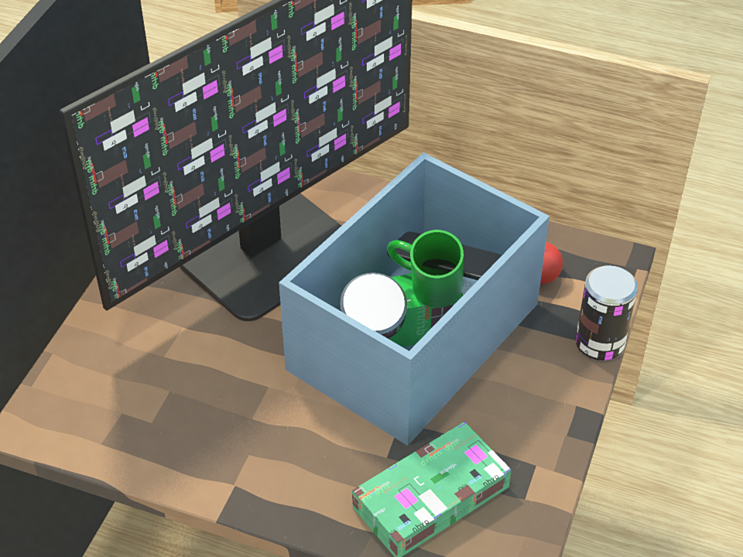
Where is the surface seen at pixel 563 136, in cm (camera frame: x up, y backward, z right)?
(22.3, -208.7, 30.0)

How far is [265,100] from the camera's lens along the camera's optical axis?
1692 millimetres

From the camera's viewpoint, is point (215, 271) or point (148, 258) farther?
point (215, 271)

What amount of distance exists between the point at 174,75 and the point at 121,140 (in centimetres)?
9.7

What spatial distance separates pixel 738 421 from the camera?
96.83 inches

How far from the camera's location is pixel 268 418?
1.698 metres

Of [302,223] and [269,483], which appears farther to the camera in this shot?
[302,223]

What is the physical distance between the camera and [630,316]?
67.40 inches

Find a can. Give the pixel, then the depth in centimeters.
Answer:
(375, 302), 168.0 centimeters

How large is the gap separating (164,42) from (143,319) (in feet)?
5.149

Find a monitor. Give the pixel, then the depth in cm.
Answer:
(236, 146), 170.2 cm

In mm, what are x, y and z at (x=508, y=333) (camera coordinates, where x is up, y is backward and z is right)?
(-73, -1785, 183)

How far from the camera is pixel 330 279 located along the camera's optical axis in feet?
5.633

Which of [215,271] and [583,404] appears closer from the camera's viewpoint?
[583,404]

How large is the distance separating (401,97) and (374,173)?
16.05 inches

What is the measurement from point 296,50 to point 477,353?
45.1 cm

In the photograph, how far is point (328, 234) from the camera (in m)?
1.909

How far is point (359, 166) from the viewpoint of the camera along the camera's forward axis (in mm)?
2293

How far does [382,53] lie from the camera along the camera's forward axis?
180.7 centimetres
